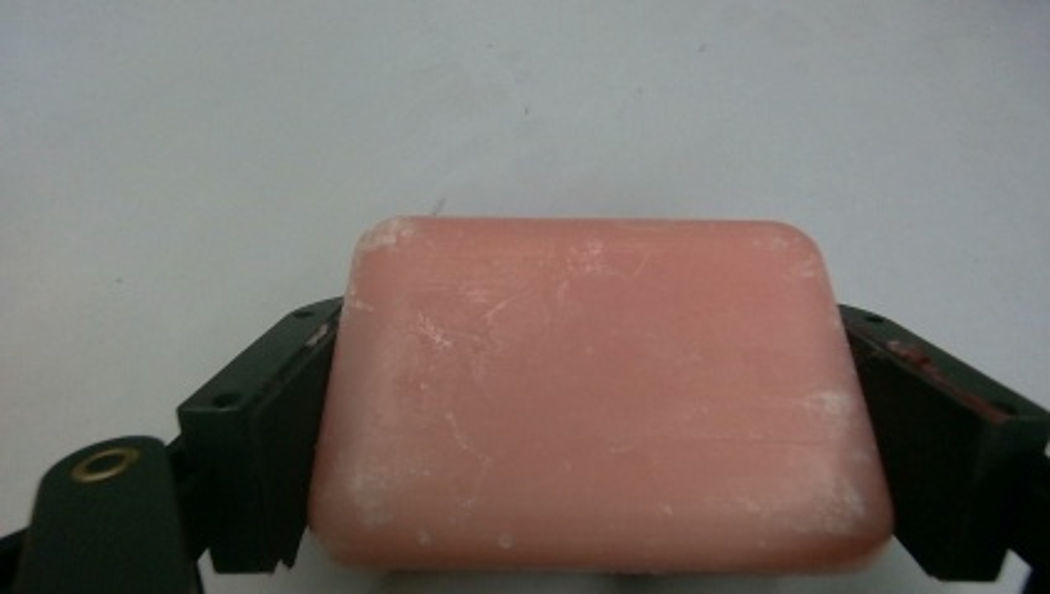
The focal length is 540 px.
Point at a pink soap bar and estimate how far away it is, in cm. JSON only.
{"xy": [595, 414], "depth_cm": 6.9}
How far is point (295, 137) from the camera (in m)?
0.13
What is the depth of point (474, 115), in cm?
13.6
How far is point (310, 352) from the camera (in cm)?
7.5
